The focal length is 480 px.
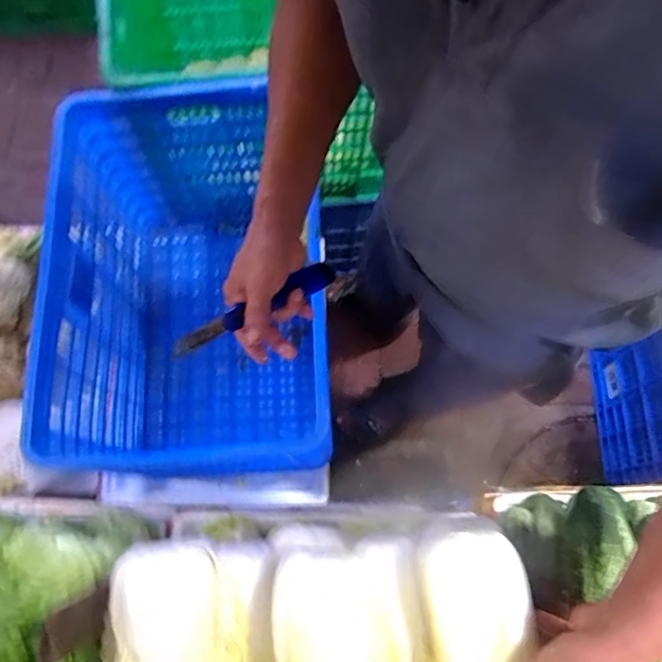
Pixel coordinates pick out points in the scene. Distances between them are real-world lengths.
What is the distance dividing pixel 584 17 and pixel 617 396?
1.268 meters

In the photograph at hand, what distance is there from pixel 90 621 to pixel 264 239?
399 millimetres

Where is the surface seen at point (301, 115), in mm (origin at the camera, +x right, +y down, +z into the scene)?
(-30, -200, 479)

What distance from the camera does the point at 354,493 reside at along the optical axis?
1244 mm

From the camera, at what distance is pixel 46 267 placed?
2.196 ft

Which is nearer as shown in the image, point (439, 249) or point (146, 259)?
point (439, 249)

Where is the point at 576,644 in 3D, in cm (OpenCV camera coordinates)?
(18.3, 23.5, 33.9)

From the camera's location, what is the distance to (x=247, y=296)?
488 millimetres

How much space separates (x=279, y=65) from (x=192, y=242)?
0.661 meters

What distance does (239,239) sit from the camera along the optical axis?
1.097 meters

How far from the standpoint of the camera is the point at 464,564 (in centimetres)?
42.1

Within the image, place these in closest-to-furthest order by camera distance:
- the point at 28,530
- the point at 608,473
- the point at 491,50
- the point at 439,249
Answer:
the point at 491,50 → the point at 439,249 → the point at 28,530 → the point at 608,473

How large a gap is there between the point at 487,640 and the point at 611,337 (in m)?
0.305

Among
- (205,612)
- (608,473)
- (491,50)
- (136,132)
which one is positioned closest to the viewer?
(491,50)

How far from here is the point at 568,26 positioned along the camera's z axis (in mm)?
198

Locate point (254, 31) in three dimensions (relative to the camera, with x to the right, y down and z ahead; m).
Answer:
(-0.184, -0.687, 1.195)

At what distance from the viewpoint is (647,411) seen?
1145 millimetres

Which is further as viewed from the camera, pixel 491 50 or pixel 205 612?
pixel 205 612

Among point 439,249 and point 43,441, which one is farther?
point 43,441

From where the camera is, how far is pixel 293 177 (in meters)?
0.492

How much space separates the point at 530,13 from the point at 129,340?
34.40 inches

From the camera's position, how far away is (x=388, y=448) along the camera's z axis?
1293mm

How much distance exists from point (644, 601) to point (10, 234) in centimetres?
119.6
